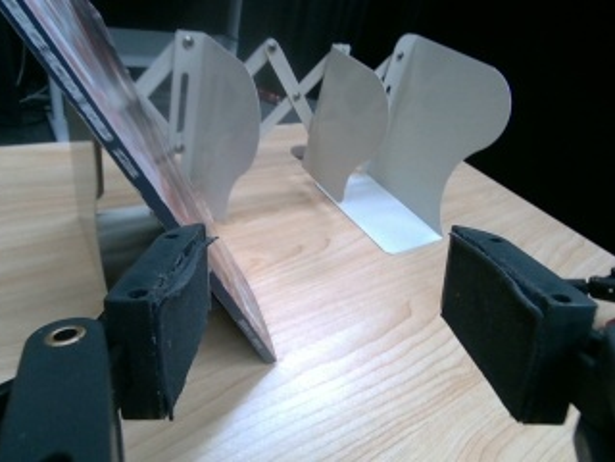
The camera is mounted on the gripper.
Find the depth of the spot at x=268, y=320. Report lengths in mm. 311 millimetres
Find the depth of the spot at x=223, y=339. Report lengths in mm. 287 millimetres
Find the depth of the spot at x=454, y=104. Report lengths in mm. 419 millimetres
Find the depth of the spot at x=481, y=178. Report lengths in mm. 615 millimetres
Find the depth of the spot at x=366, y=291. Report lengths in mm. 363 millimetres
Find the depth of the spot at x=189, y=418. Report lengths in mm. 238 millimetres
